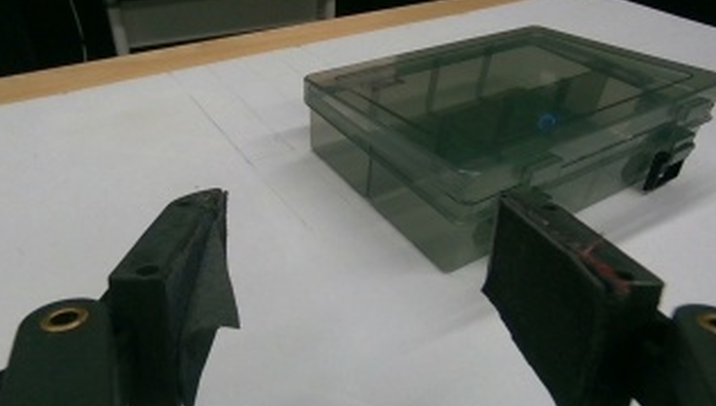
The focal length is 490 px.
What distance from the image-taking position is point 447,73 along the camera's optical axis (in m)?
0.343

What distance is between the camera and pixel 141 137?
0.306 metres

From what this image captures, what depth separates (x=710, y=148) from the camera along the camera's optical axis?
347 millimetres

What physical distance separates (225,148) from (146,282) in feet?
0.804

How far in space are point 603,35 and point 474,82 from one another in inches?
9.29

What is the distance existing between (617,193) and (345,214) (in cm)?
15.8

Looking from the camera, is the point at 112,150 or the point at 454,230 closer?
the point at 454,230

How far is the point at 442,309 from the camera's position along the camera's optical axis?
21.4 cm

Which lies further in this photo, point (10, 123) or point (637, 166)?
point (10, 123)

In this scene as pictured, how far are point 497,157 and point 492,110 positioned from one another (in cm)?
8.9

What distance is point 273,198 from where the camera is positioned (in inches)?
10.46

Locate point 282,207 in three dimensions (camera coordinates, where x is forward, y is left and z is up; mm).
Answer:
(260, 41, -2)

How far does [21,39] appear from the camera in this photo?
1.358 metres

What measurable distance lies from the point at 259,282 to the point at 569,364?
0.520 ft

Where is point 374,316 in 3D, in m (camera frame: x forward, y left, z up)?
(0.208, -0.007, -0.048)

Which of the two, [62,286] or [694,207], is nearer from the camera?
[62,286]

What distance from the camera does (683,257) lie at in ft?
0.837

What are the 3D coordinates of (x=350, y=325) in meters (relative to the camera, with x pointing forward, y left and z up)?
(0.203, 0.004, -0.050)

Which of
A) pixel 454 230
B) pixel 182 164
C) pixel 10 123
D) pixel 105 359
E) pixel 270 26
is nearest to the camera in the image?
pixel 105 359

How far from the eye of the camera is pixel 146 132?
0.310m

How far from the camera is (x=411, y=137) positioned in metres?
0.224

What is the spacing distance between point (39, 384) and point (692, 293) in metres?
0.262

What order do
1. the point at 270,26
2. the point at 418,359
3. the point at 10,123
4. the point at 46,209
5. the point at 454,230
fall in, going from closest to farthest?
the point at 418,359
the point at 454,230
the point at 46,209
the point at 10,123
the point at 270,26
